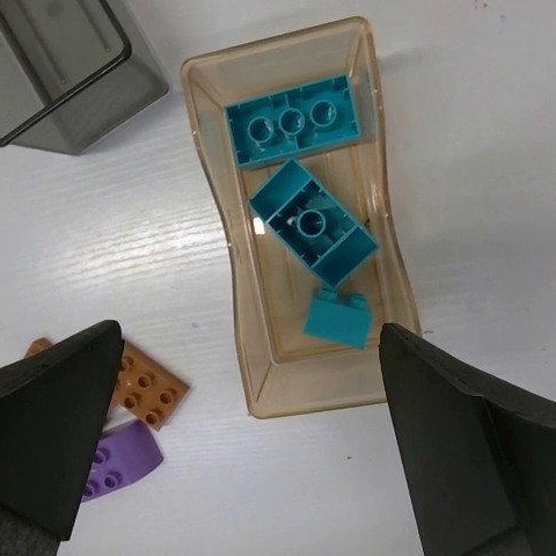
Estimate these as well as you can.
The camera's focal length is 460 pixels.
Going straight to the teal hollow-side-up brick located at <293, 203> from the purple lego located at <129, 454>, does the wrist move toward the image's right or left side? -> right
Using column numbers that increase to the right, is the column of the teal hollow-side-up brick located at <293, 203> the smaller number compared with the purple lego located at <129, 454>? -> no
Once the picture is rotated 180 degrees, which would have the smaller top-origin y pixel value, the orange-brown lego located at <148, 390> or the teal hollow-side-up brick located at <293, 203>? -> the orange-brown lego
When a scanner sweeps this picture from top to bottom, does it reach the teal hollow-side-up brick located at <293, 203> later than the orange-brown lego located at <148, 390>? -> no
